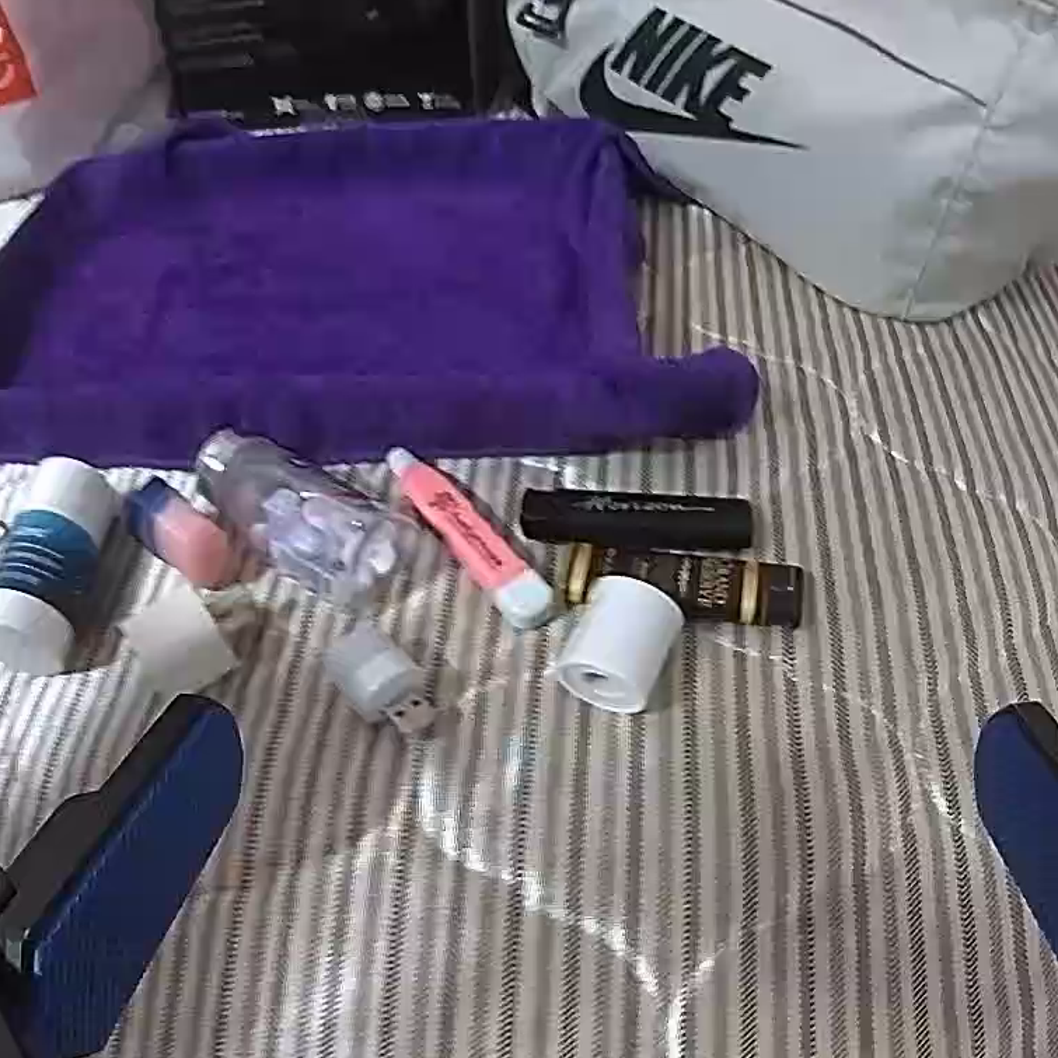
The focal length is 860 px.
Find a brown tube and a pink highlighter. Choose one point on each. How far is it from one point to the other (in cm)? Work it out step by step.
Brown tube: pixel (712, 589), depth: about 27.6 cm
Pink highlighter: pixel (524, 601), depth: about 27.2 cm
Offset in the image plane: about 6.0 cm
Depth offset = 27.6 - 27.2 = 0.4 cm
Distance = sqrt(offset in the image plane^2 + depth offset^2) = sqrt(6.0^2 + 0.4^2) = 6.0 cm
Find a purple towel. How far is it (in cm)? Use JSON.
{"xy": [362, 290], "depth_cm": 38.8}
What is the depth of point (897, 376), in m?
0.359
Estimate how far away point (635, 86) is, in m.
0.408
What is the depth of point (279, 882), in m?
0.214
